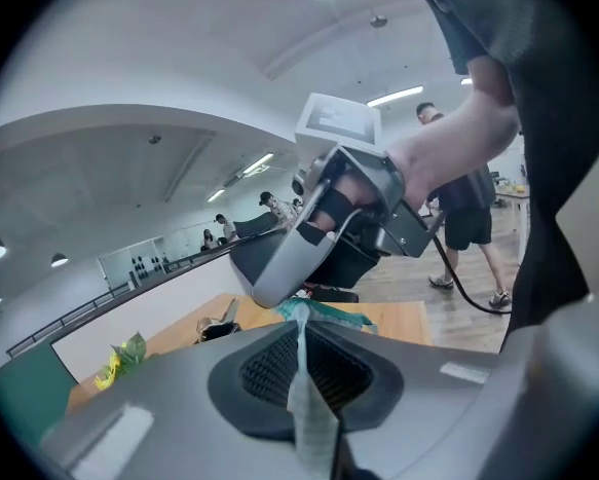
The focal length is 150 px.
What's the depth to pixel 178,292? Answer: 676 mm.
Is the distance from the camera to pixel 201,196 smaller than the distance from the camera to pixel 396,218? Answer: No.
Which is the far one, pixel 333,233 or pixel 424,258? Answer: Pixel 424,258.
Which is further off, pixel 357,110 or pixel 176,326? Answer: Pixel 176,326.
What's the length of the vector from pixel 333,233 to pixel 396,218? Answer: 61 mm.
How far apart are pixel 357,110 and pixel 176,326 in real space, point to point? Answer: 970 mm.
